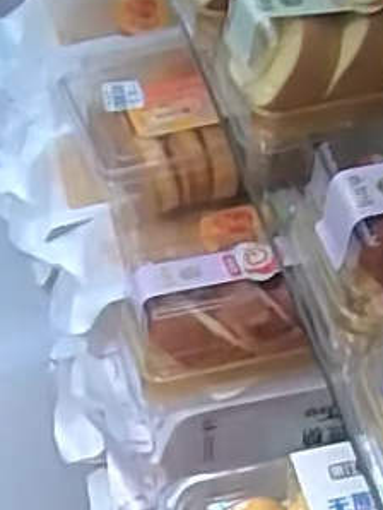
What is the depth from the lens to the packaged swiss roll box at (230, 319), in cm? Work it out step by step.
Edge pixels: (139, 327), (289, 294)
True span across the view ≈ 10.6 cm
Apparent span = √((289 - 139)² + (327 - 294)²) = 154 px
Focal length ≈ 960 px
Depth = focal length · true span / apparent span = 960 · 10.6 / 154 = 66.1 cm
